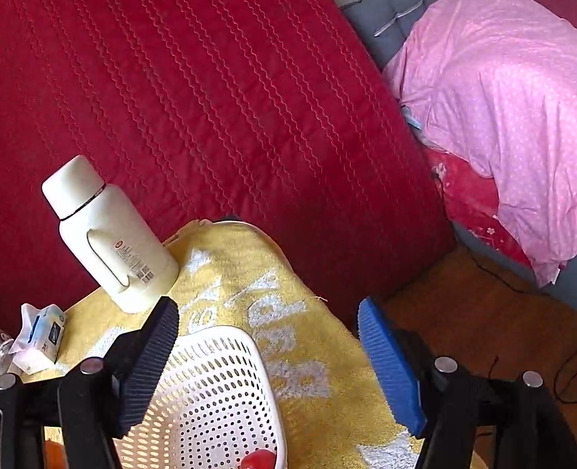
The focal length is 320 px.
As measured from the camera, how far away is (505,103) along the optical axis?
26.26 inches

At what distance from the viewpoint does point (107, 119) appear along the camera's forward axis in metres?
0.832

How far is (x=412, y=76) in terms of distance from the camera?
3.586ft

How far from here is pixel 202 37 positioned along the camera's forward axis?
851 mm

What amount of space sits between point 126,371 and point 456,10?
4.771 feet

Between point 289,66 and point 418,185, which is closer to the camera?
point 289,66

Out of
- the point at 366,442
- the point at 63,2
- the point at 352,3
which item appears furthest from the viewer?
the point at 352,3

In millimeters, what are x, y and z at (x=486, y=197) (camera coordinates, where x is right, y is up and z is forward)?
(648, 114, 897)

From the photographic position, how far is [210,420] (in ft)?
0.836

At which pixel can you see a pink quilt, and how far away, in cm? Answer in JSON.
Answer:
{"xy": [519, 98], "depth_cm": 62.1}

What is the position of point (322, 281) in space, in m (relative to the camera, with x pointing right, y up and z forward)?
(0.117, -0.162, 1.096)

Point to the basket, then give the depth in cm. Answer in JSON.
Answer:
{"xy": [212, 400], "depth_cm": 26.8}

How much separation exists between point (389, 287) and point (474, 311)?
1.136ft

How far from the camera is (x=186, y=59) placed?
2.806 ft

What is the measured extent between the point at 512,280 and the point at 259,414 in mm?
1078

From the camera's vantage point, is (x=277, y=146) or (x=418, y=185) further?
(x=418, y=185)

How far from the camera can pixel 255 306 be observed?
1.203 ft

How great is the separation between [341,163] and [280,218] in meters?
0.271

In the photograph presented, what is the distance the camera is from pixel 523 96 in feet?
1.999
